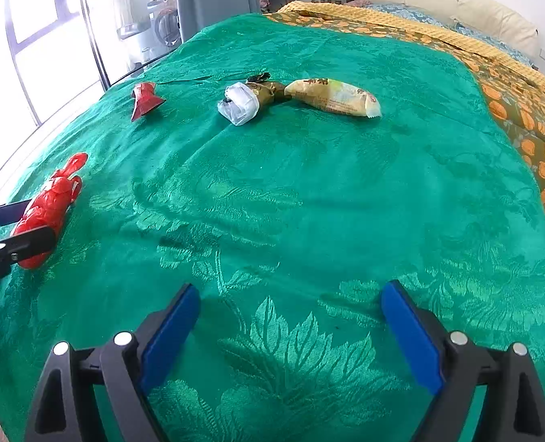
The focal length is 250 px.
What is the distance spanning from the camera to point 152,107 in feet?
0.75

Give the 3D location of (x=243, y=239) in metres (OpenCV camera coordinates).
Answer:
(-0.016, 0.010, 0.134)

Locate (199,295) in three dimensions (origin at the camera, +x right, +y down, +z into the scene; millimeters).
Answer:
(-36, 36, 113)

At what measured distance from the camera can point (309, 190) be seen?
154 millimetres

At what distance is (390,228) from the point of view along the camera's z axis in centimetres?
13.1

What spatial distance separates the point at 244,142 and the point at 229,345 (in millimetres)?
153

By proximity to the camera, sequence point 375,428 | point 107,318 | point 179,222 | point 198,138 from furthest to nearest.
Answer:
point 198,138
point 179,222
point 107,318
point 375,428

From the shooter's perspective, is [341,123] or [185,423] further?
[341,123]

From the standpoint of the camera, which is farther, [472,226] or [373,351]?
[472,226]

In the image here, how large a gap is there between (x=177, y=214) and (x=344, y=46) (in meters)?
0.46

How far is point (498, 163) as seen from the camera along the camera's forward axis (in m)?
0.16

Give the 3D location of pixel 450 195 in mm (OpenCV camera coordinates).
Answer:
(125, -18, 143)

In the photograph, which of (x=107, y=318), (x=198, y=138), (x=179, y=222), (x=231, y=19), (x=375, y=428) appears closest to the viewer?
(x=375, y=428)

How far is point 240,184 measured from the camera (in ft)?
0.54

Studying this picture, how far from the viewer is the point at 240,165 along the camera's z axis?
0.17 meters

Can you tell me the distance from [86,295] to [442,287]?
0.668 ft

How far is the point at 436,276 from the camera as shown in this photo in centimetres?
10.9

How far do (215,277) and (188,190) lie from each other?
71 millimetres

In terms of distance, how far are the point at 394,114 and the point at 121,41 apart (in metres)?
3.23

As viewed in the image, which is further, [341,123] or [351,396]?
[341,123]

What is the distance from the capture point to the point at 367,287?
11.1cm

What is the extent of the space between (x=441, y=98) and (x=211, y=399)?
1.280 ft

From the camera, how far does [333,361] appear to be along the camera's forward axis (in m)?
0.09
